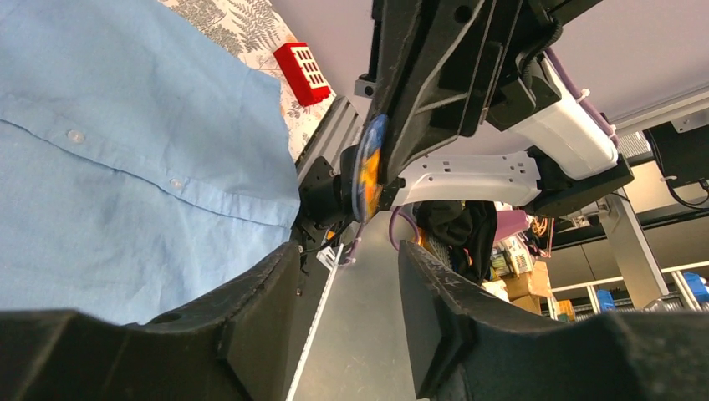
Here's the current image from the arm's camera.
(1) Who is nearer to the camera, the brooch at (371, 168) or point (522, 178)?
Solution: brooch at (371, 168)
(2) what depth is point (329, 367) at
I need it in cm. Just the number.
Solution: 46.1
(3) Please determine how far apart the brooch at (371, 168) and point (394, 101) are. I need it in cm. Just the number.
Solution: 3.3
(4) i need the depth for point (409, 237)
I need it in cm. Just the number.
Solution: 76.9
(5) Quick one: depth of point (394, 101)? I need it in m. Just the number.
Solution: 0.149
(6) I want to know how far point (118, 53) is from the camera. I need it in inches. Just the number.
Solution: 14.3
